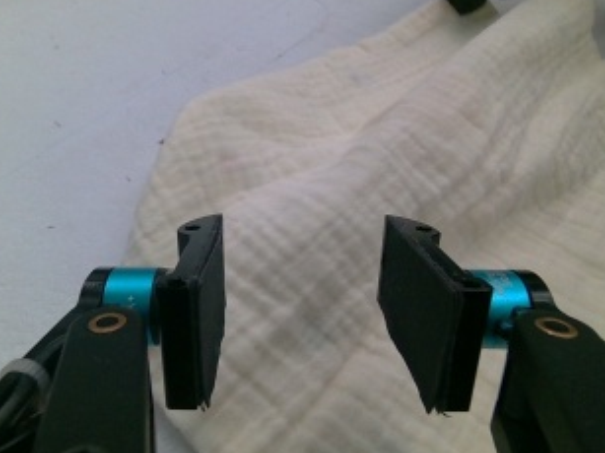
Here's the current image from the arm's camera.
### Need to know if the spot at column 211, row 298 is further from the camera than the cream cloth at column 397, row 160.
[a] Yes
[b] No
b

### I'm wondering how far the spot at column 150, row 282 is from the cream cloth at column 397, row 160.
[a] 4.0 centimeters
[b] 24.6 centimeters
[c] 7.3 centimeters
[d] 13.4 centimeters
d

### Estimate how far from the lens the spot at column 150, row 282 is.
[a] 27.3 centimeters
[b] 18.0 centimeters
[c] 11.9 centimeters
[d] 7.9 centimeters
d

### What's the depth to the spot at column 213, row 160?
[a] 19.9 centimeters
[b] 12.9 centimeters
a

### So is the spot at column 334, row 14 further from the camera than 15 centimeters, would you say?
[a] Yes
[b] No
a

